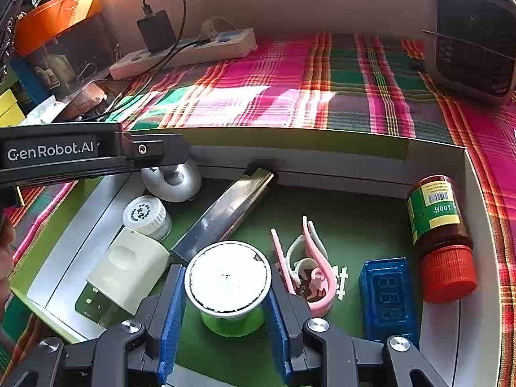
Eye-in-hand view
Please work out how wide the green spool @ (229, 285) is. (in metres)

0.033 metres, roughly.

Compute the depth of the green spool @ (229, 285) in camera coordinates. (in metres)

Around 0.103 metres.

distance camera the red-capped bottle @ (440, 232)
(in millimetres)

Depth: 92 millimetres.

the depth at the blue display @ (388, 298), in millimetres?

Close to 97 millimetres.

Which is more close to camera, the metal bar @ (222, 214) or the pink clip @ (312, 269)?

The closer one is the pink clip.

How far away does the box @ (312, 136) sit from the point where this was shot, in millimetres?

Maybe 150 millimetres.

